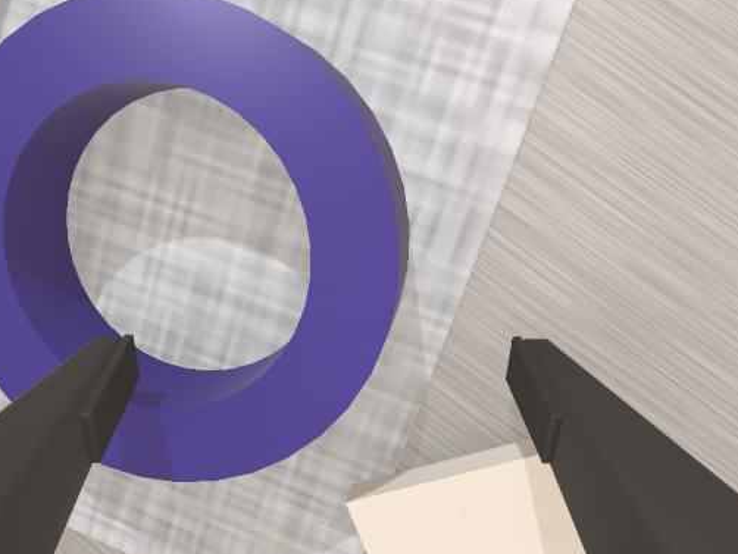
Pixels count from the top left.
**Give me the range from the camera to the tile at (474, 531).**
15.5 cm

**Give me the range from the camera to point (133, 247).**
16.0 cm

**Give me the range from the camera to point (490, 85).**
13.7 cm

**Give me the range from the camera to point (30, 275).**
14.7 cm

